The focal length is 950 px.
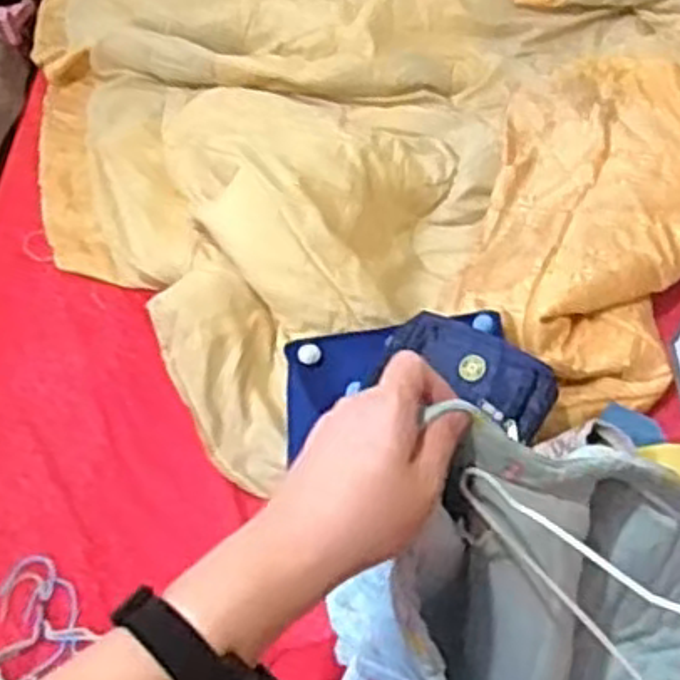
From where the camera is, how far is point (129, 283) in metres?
1.53

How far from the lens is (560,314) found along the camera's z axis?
1237 millimetres

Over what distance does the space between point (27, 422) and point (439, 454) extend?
0.94 meters

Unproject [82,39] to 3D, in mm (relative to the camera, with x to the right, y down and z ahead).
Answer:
(-509, -599, 1891)

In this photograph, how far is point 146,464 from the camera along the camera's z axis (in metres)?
1.36

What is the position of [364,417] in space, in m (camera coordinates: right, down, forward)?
(0.014, 0.042, 0.531)

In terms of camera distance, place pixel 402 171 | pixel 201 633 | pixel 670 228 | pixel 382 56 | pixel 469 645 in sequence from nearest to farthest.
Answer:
pixel 201 633 → pixel 469 645 → pixel 670 228 → pixel 402 171 → pixel 382 56

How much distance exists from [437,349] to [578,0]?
94.4cm

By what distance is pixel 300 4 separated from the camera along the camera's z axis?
173.2cm

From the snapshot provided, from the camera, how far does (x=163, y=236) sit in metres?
1.55

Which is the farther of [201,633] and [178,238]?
[178,238]

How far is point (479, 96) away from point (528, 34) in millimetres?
250

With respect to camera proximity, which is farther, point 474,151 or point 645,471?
point 474,151

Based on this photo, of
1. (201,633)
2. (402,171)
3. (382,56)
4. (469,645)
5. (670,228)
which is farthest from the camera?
(382,56)

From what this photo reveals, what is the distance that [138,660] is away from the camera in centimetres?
46.7

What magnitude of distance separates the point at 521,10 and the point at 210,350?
982mm

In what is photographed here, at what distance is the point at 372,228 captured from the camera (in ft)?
4.76

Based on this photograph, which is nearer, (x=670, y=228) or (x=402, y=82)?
(x=670, y=228)

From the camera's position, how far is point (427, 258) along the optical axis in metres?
1.47

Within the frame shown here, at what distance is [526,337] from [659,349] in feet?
0.62

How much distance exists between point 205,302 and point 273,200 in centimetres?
17.2

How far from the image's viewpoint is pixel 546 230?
1.36 meters

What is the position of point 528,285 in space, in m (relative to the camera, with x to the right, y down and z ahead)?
(0.257, -0.074, 1.272)
